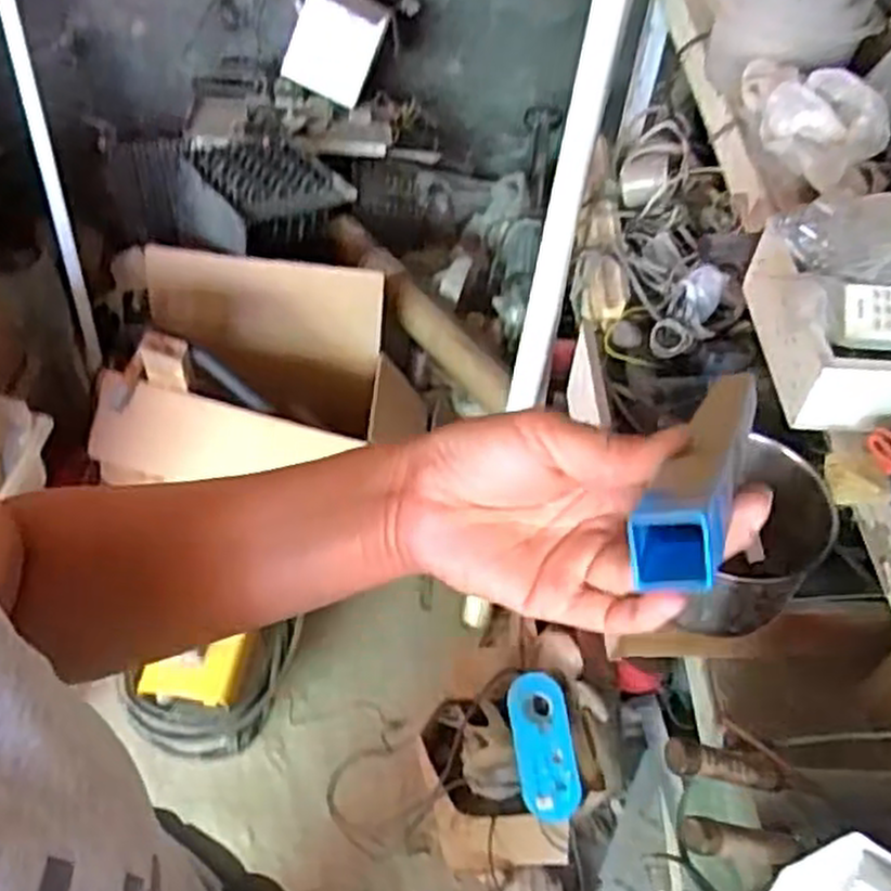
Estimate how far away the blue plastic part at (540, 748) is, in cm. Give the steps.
Opposite edges: (528, 671), (558, 824)
Actual span ≈ 20.9 cm
Apparent span = √((558 - 528)² + (824 - 671)²) = 156 px
Focal length ≈ 870 px
Depth = focal length · actual span / apparent span = 870 · 20.9 / 156 = 116.6 cm
